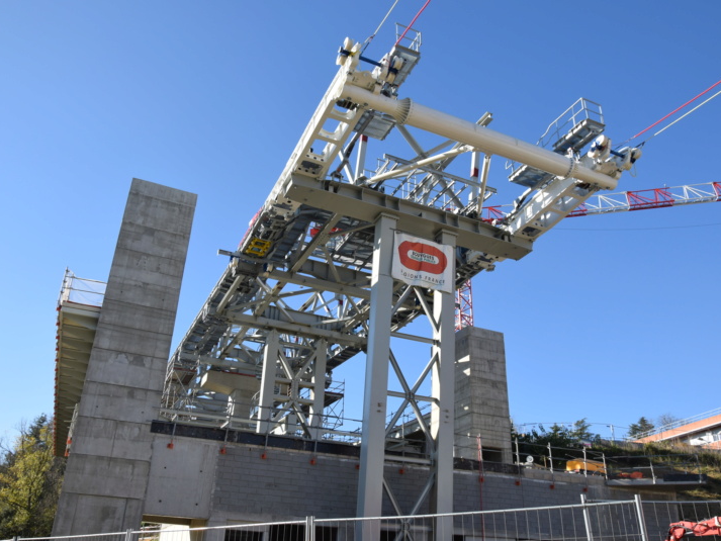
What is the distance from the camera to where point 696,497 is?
26052mm

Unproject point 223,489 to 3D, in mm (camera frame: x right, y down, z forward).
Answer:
(-3810, 6125, 18644)

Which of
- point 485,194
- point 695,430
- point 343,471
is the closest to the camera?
point 343,471

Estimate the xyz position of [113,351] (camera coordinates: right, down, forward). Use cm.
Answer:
(-700, 229, 1894)

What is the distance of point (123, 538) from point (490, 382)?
1580 cm

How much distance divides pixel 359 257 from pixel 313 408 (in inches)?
306

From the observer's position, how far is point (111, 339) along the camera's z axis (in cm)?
1907

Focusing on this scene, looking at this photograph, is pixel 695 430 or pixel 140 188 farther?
pixel 695 430

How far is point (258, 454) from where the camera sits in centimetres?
1942

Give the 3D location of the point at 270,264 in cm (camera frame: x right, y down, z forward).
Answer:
(-333, -23, 2475)

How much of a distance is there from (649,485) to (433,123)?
52.6 feet

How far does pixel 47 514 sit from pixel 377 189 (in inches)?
1565

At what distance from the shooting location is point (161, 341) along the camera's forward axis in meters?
19.5

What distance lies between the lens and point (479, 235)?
22.4 m

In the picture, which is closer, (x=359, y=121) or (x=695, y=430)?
(x=359, y=121)

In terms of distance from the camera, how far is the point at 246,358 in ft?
115

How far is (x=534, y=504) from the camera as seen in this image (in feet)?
74.2

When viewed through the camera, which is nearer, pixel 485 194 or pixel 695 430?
pixel 485 194

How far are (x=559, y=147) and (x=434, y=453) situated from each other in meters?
10.5

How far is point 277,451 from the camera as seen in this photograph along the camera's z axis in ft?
64.5

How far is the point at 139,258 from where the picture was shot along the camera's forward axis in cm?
2029

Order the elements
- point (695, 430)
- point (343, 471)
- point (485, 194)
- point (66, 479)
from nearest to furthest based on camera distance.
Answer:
point (66, 479) → point (343, 471) → point (485, 194) → point (695, 430)

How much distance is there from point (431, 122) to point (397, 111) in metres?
1.09
